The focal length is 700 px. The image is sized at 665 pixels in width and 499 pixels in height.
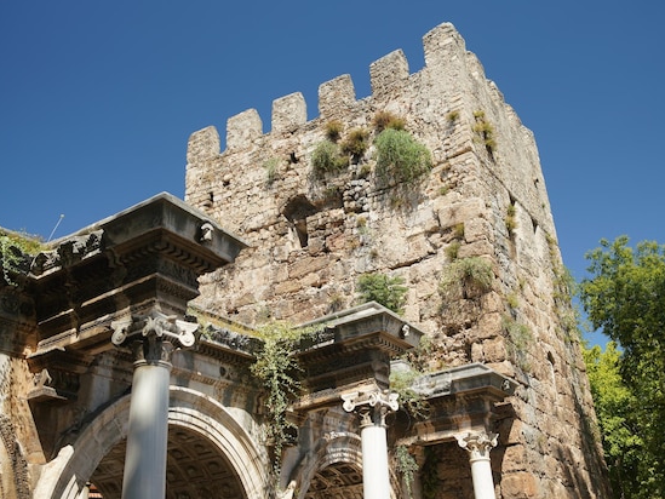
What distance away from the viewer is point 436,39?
590 inches

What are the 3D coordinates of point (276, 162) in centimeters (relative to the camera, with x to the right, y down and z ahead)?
(-129, -201, 1620)

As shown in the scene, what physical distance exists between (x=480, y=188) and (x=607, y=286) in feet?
18.0

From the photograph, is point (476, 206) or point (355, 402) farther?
point (476, 206)

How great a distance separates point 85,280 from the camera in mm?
7320

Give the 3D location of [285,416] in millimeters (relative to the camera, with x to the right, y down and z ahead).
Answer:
(-676, 2386, 9998)

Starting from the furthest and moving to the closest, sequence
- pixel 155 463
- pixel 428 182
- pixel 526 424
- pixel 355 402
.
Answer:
pixel 428 182 → pixel 526 424 → pixel 355 402 → pixel 155 463

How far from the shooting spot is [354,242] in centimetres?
1424

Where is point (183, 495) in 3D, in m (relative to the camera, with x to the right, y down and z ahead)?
(-2.19, 3.63, 10.31)

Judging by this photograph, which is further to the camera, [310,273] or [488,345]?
[310,273]

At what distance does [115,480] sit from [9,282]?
4.70 meters

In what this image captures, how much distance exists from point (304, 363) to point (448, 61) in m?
7.85

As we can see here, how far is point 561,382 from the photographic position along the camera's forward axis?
47.2ft

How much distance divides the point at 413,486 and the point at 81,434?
6309mm

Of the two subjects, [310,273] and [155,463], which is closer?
[155,463]

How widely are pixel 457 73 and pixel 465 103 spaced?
783 mm

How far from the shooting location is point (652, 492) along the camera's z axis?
22.4 m

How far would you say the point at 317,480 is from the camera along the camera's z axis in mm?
11906

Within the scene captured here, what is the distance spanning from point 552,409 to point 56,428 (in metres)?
9.36

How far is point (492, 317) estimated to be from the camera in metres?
12.1

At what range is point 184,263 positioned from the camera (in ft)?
22.8

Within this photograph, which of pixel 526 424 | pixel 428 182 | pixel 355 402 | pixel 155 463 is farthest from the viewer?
pixel 428 182

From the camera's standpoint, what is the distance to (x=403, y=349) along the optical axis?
31.1ft
